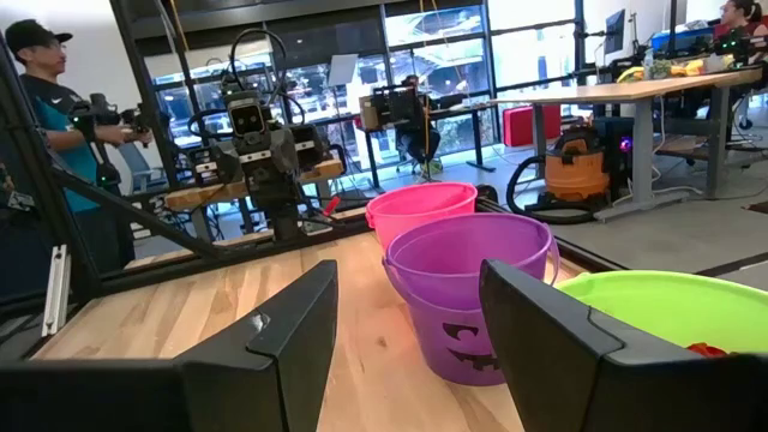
* **remaining end effector advance to the lime green bucket at column 691, row 310:** 104 millimetres.
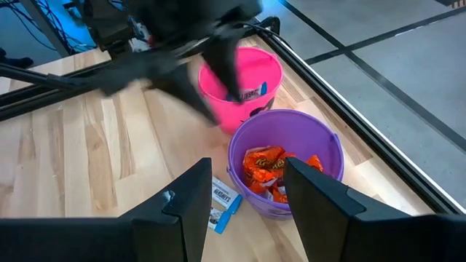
* **remaining end effector advance to the pink bucket at column 259, row 70:** 382 millimetres.
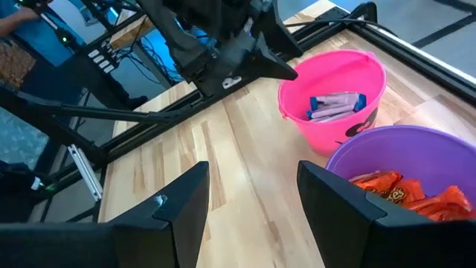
* **remaining end effector advance to the pink bucket at column 341, row 71:** 311 millimetres.
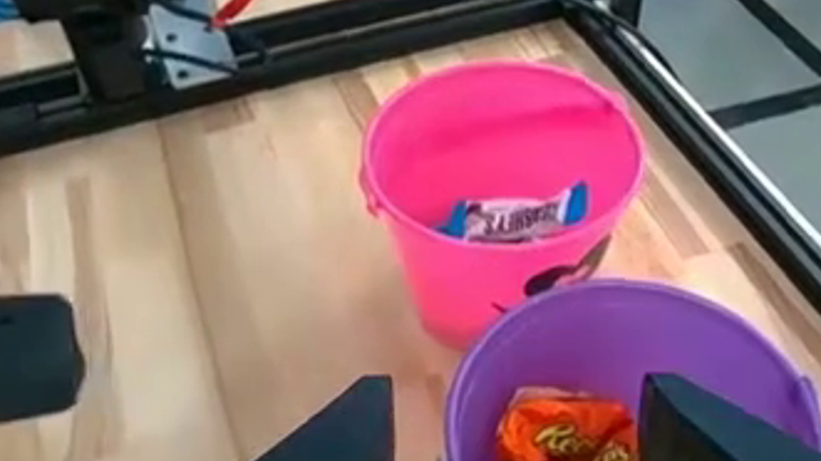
* **remaining end effector advance to the pink bucket at column 497, row 127:** 397 millimetres.
